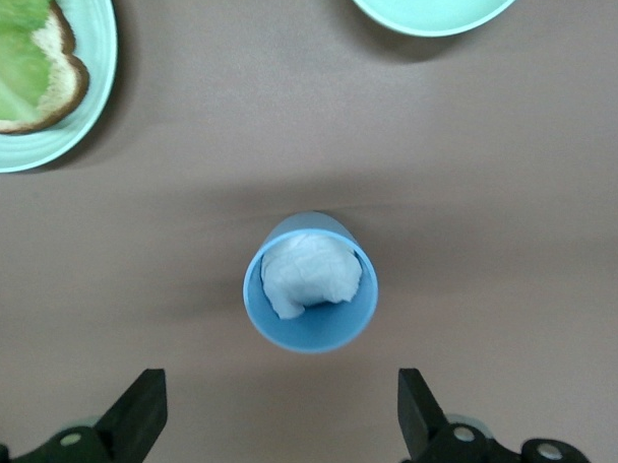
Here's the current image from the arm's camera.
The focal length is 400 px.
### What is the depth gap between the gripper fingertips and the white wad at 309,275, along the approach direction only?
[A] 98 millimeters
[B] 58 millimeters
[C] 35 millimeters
A

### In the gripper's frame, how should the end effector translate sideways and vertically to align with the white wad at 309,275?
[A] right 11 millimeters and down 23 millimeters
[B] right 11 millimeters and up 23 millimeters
B

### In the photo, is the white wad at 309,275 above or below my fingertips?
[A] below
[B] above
B

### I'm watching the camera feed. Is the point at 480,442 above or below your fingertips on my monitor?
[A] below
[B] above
A

